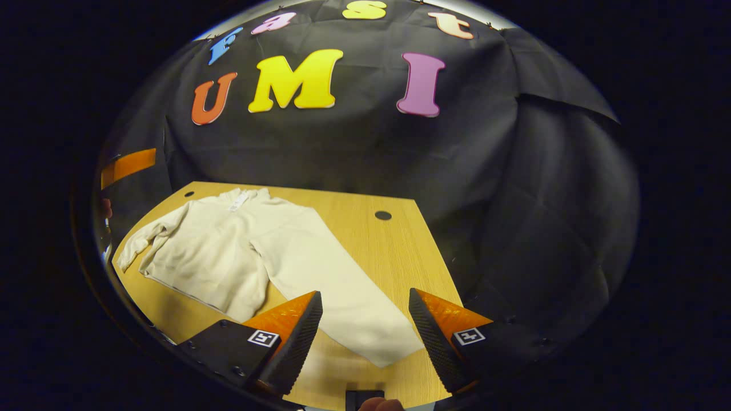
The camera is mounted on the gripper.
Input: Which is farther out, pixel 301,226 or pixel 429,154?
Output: Pixel 429,154
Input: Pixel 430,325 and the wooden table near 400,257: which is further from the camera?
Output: The wooden table near 400,257
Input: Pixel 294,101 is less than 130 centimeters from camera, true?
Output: Yes
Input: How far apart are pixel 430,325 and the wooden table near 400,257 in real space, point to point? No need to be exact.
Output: Approximately 36 centimeters
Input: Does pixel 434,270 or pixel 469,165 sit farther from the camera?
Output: Pixel 469,165
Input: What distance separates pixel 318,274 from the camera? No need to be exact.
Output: Approximately 34 centimeters
